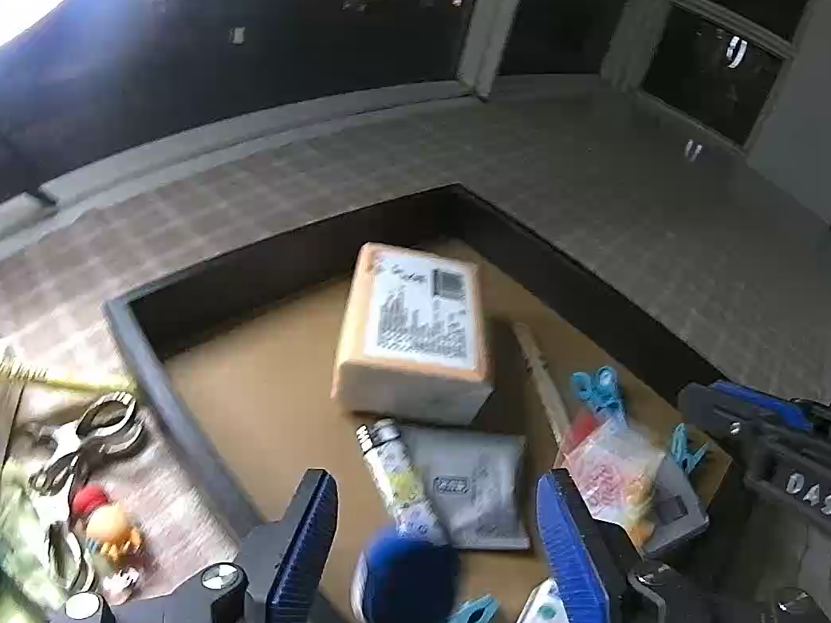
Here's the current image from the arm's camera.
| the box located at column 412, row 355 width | 83 mm. |
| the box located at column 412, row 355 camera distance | 267 mm. |
